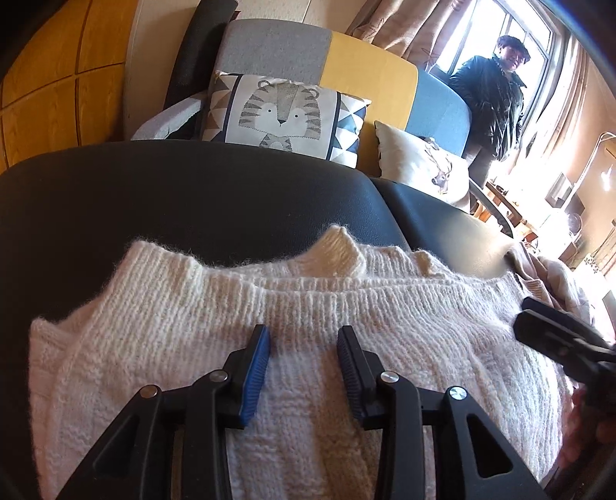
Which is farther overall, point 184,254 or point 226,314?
point 184,254

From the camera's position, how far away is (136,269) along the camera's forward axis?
10.5cm

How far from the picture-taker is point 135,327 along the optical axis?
0.289 ft

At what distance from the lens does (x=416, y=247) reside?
0.863ft

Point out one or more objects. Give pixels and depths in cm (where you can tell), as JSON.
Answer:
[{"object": "pinkish-beige garment", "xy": [554, 277]}, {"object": "person", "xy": [492, 100]}, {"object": "deer cushion", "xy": [423, 162], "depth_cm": 71.3}, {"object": "cream knitted sweater", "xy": [173, 327], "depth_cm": 9.7}, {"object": "tiger cushion", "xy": [285, 112], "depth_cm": 59.9}]

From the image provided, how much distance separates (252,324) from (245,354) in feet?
0.090

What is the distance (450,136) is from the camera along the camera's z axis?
806 millimetres

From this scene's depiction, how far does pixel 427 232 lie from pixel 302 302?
0.825 ft

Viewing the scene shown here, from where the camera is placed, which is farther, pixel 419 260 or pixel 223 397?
pixel 419 260

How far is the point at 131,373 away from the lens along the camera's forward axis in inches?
2.90

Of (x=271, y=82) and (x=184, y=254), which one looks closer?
(x=184, y=254)

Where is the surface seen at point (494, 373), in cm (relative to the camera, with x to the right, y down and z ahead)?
(12.9, 7.2, 10.8)

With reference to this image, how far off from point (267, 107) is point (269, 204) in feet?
1.801

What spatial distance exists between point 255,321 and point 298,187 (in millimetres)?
194

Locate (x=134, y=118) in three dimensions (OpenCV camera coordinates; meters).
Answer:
(-0.848, -0.751, 0.788)

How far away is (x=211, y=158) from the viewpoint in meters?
0.273

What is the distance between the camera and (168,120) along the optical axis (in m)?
0.396

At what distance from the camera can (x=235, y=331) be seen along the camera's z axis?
10.8 centimetres
